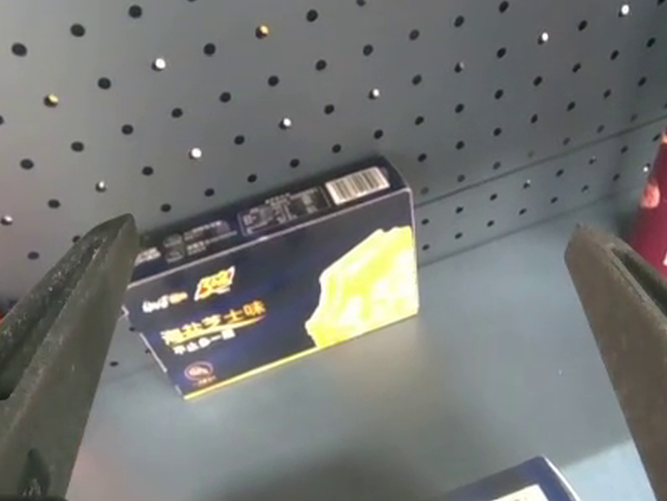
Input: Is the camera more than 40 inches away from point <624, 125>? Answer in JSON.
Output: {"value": false}
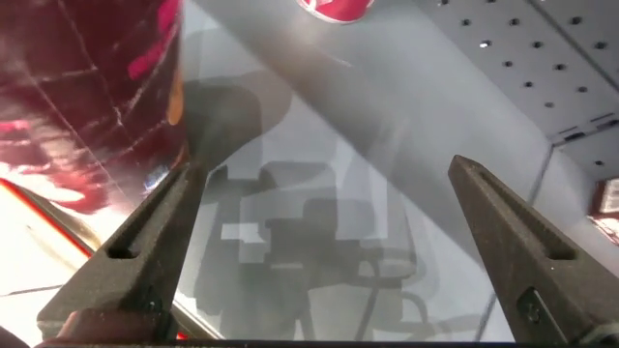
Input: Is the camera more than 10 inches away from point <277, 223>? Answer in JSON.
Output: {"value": false}
